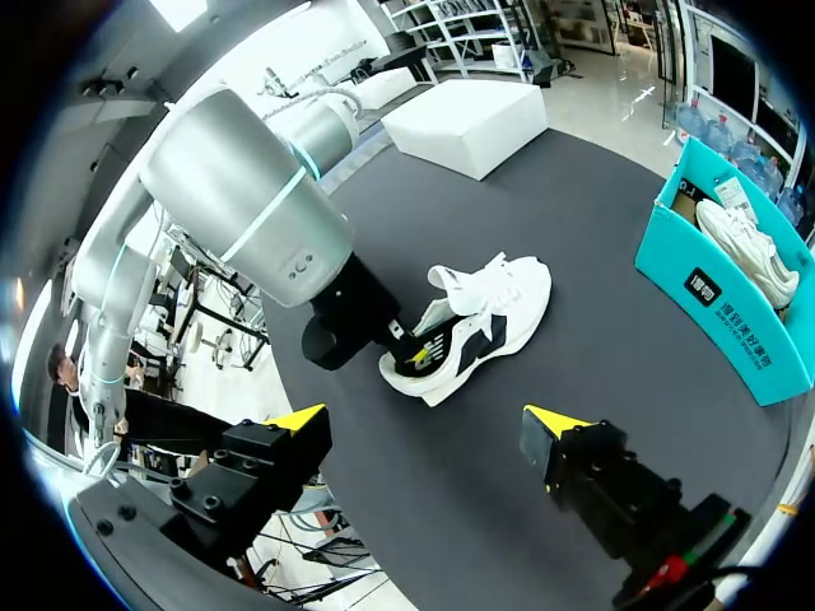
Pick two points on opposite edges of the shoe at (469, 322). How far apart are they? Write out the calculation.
Physical size ~ 23.9 cm
Endpoints: (426, 402), (505, 259)
Apparent size = sqrt((505 - 426)**2 + (402 - 259)**2) = 163 px
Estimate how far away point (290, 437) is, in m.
0.076
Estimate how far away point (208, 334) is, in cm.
262.2
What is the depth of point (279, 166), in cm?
14.1
